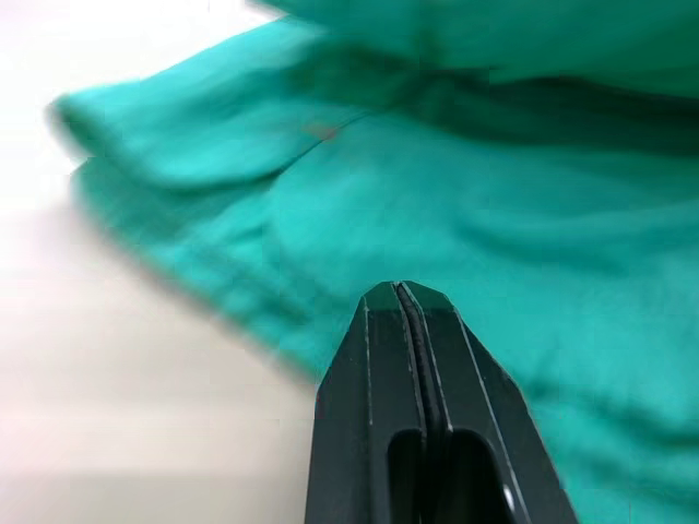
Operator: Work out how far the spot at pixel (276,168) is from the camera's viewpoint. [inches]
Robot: The camera is 4.9 inches from the spot at pixel (276,168).
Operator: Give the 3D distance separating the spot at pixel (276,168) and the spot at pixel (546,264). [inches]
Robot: It's about 3.0 inches.
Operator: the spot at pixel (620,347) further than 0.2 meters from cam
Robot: No.
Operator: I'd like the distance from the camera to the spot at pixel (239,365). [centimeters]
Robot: About 10.4 centimeters from the camera.
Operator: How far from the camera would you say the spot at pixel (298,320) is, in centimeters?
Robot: The spot at pixel (298,320) sits about 10.3 centimeters away.
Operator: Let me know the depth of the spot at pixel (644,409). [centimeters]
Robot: About 8.1 centimeters.
